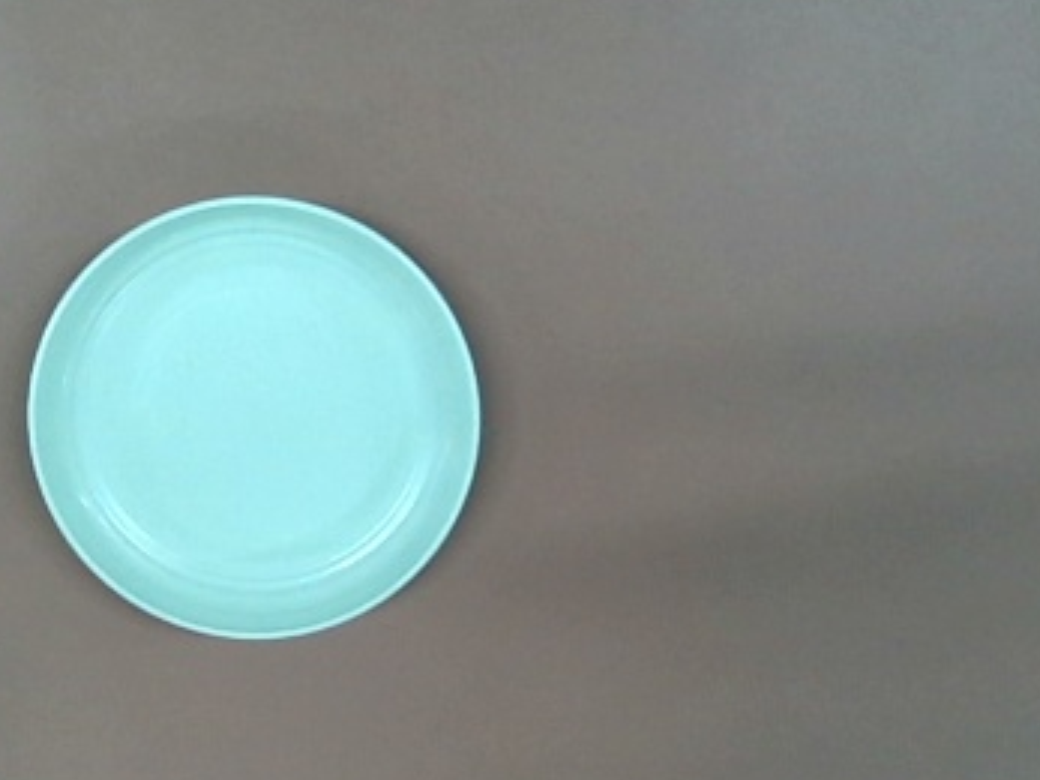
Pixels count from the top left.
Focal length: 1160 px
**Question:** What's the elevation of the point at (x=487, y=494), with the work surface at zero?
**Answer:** ~0 centimeters

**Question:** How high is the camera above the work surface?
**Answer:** ~53 centimeters

